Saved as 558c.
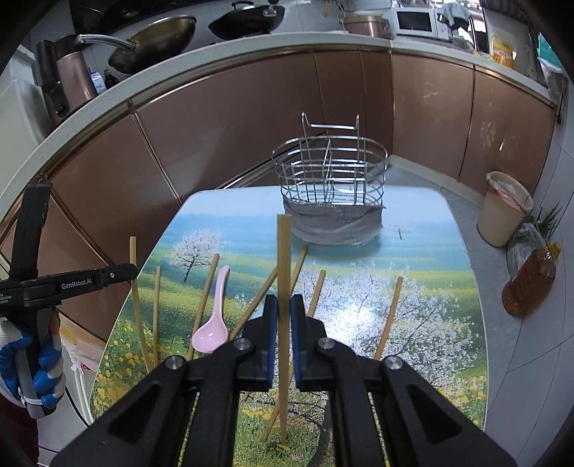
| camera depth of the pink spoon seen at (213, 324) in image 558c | 270 millimeters. |
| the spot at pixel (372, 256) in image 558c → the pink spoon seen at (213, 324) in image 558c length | 244 millimeters. |
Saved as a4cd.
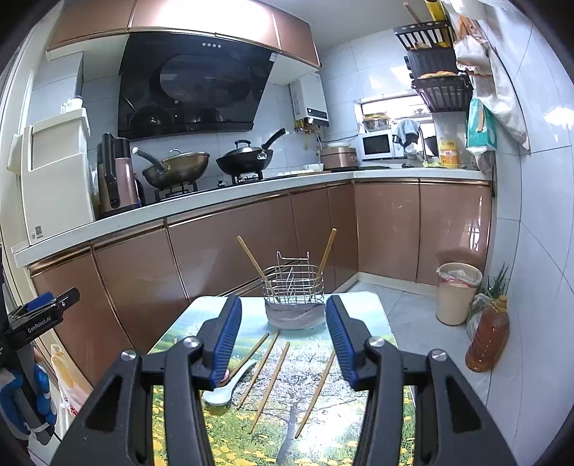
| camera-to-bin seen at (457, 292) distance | 812 millimeters. |
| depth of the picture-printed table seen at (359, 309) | 549 millimeters. |
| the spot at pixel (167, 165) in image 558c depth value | 451 millimeters. |
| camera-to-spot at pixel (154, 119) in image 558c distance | 372 millimeters. |
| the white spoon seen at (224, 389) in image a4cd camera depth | 334 millimeters. |
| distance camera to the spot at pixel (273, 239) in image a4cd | 944 millimeters. |
